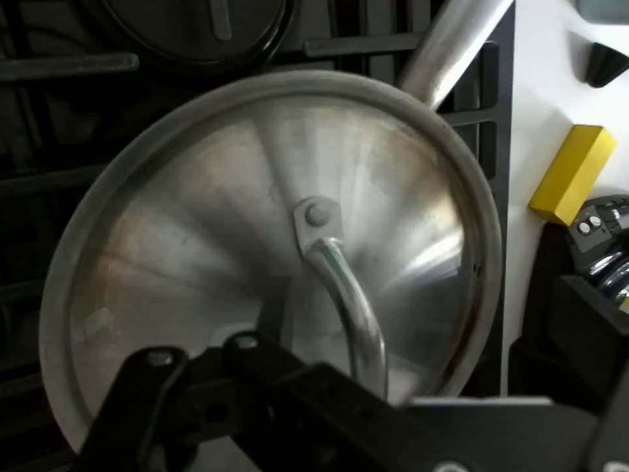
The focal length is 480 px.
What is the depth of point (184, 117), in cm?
15.5
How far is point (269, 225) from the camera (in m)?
0.175
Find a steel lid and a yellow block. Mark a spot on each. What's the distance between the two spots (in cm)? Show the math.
Steel lid: at (192, 223), depth ≈ 16.8 cm
Yellow block: at (571, 177), depth ≈ 39.4 cm
Offset across the image ≈ 24.9 cm
Depth offset = 39.4 - 16.8 = 22.6 cm
Straight-line distance = sqrt(offset across the image^2 + depth offset^2) = sqrt(24.9^2 + 22.6^2) = 33.6 cm
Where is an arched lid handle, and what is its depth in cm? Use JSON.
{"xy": [362, 322], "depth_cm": 15.9}
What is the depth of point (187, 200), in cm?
16.6
